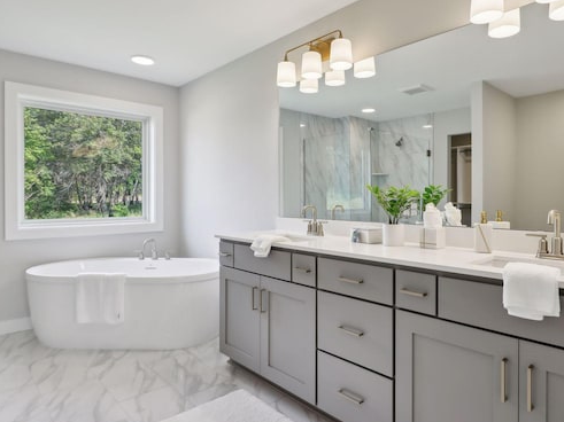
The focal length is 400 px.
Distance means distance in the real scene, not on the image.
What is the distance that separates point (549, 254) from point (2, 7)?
3.41 m

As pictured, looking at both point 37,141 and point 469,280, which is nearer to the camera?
point 469,280

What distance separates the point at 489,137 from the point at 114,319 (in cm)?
274

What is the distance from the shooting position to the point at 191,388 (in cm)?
245

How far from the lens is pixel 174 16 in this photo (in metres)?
2.74

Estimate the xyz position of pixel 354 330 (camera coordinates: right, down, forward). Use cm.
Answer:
(33, 54, 179)

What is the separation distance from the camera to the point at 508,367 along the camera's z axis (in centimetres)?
128

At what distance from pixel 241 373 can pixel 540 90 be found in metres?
2.30

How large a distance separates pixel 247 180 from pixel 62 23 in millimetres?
1697

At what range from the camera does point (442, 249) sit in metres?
1.94

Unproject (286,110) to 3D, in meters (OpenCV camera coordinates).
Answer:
(0.04, -0.75, 3.01)

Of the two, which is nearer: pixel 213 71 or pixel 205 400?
pixel 205 400

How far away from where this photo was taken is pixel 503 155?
1826 millimetres

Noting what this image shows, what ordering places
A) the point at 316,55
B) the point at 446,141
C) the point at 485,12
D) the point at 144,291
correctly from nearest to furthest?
the point at 485,12, the point at 446,141, the point at 316,55, the point at 144,291

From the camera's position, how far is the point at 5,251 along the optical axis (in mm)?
3502

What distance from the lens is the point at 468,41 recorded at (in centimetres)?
194

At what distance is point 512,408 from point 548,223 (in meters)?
0.81

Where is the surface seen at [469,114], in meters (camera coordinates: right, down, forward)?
(0.94, -0.48, 1.96)

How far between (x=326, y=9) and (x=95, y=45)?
6.16ft

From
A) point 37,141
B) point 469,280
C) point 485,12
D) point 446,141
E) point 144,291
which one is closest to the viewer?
point 469,280

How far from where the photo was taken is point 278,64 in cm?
287

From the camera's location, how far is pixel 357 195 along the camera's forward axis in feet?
8.27

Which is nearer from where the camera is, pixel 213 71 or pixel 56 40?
pixel 56 40
